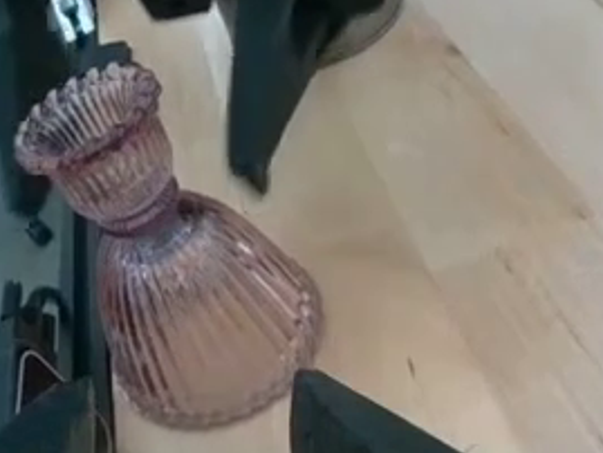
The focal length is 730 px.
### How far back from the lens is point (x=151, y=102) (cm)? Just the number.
16.6

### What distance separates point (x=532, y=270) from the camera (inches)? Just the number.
8.6

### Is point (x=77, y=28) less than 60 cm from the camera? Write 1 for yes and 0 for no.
1

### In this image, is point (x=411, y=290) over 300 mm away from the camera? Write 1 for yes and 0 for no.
0

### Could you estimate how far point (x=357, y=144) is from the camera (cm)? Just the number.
28.0

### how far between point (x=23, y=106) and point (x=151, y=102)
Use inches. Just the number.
2.1

